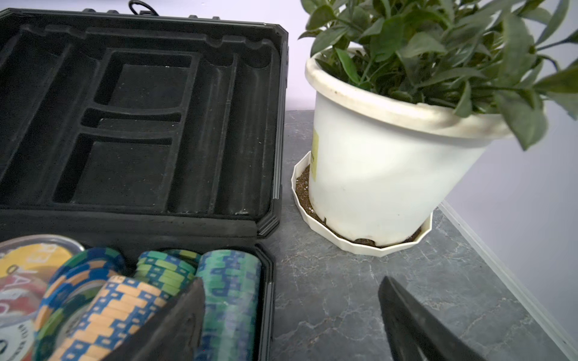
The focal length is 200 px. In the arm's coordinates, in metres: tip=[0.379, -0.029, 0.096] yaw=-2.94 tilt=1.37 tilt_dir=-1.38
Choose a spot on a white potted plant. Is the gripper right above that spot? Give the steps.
White potted plant: at (384, 175)
Where the gripper would land: (288, 347)
Gap right in the picture: about 0.065 m
Gap up in the picture: about 0.068 m
Picture right, in the arm's axes = (cos(yaw), sin(yaw)) = (cos(-2.94), sin(-2.94)) = (-0.980, -0.200)
Picture up, in the arm's axes = (-sin(yaw), cos(yaw)) = (0.200, -0.980)
Move = gap right * picture right + gap up * picture up = 0.065 * (-0.980, -0.200) + 0.068 * (0.200, -0.980) = (-0.050, -0.080) m
Target = tip + move = (0.379, -0.029) + (-0.050, -0.080) = (0.329, -0.109) m
Length of the move = sqrt((-0.050)^2 + (-0.080)^2) = 0.094 m
Lined up (within 0.02 m)? 0.094 >= 0.02, so no
